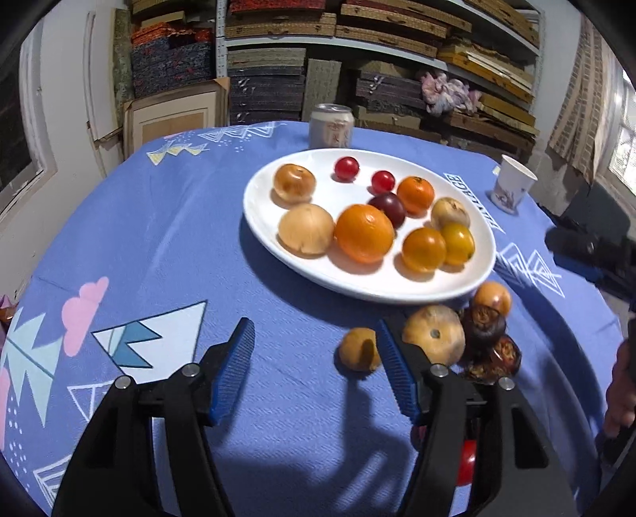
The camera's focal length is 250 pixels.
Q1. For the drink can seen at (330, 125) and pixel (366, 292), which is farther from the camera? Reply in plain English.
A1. Seen from the camera, of the drink can seen at (330, 125) and pixel (366, 292) the further one is the drink can seen at (330, 125).

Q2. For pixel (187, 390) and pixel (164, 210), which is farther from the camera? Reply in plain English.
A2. Seen from the camera, of pixel (187, 390) and pixel (164, 210) the further one is pixel (164, 210).

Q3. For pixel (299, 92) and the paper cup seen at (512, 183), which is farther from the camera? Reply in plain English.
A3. Seen from the camera, of pixel (299, 92) and the paper cup seen at (512, 183) the further one is pixel (299, 92).

